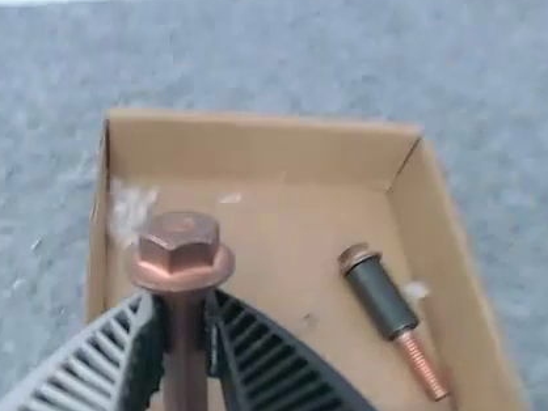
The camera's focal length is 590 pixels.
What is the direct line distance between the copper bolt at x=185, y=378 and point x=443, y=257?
20.5 cm.

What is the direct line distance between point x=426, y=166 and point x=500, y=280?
7.2 cm.

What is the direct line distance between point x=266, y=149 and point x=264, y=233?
4.4 cm.

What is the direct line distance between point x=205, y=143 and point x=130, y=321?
20.4 cm.

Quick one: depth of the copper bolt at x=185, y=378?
12.2 cm.

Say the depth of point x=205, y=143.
30.6 cm.

